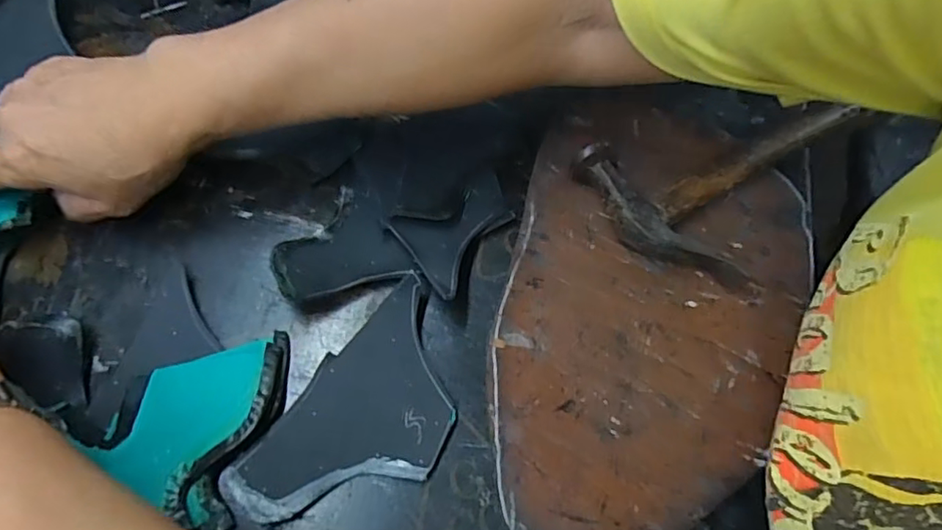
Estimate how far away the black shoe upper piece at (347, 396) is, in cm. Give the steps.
Endpoints: (422, 290), (223, 494)
Actual size ~ 15.1 cm
Size in the image = sqrt((422 - 223)**2 + (494 - 290)**2) = 285 px
Focal length ~ 580 px
Depth = focal length * actual size / size in the image = 580 * 15.1 / 285 = 30.7 cm
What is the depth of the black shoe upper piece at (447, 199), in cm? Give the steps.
Endpoints: (450, 126), (450, 299)
Actual size ~ 10.2 cm
Size in the image = 299 - 126 = 173 px
Depth = focal length * actual size / size in the image = 580 * 10.2 / 173 = 34.2 cm
